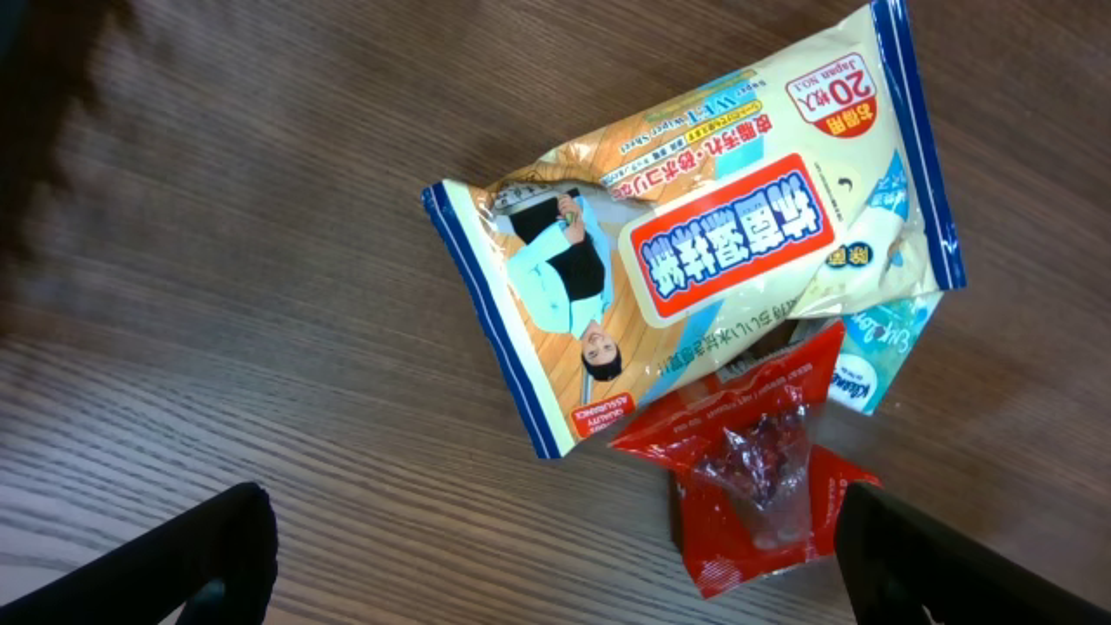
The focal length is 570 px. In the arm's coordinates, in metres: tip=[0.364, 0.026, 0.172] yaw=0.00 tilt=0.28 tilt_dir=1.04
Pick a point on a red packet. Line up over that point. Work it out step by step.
Red packet: at (764, 486)
Where the gripper would land: (503, 320)
Gap right in the image ≈ 0.111 m
Gap up in the image ≈ -0.071 m
Image right, in the arm's axes = (cos(yaw), sin(yaw)) = (cos(0.00), sin(0.00)) = (1.000, 0.000)
Image up, in the arm's axes = (-sin(yaw), cos(yaw)) = (0.000, 1.000)
Move = gap right * image right + gap up * image up = 0.111 * (1.000, 0.000) + (-0.071) * (0.000, 1.000) = (0.111, -0.071) m
Target = tip + move = (0.364, 0.026) + (0.111, -0.071) = (0.475, -0.045) m
Length of the move = sqrt(0.111^2 + (-0.071)^2) = 0.132 m
Lined up already (within 0.02 m)? 0.132 >= 0.02, so no
